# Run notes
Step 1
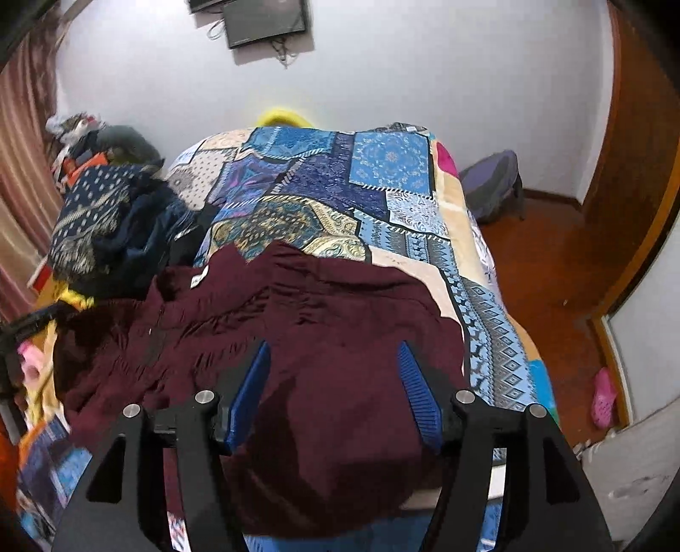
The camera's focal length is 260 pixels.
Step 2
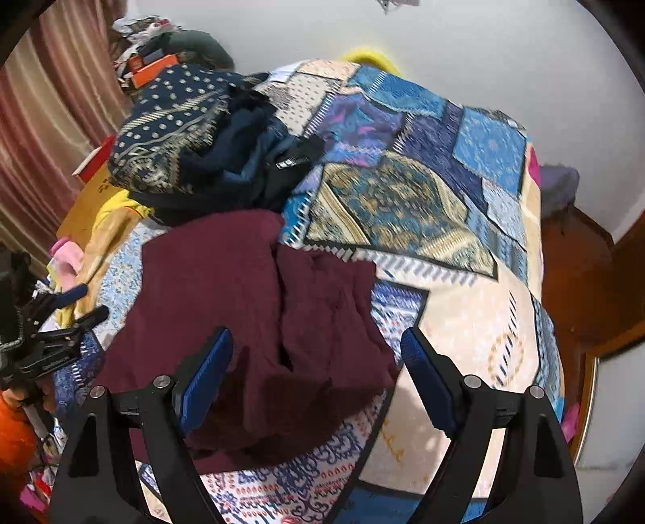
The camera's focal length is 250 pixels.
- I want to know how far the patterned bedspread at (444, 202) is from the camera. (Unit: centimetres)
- 30.0 centimeters
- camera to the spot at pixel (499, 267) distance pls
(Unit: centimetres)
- 21.8 centimeters
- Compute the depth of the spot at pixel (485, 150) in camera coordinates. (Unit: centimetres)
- 42.9 centimeters
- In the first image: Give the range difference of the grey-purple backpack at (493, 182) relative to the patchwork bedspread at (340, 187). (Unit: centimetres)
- 53.4 centimeters
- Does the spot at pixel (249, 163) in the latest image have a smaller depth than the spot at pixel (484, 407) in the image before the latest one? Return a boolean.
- false
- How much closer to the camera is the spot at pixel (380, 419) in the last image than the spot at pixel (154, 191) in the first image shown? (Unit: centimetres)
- 19.3 centimeters
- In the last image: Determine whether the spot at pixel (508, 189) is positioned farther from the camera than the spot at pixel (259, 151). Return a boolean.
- true
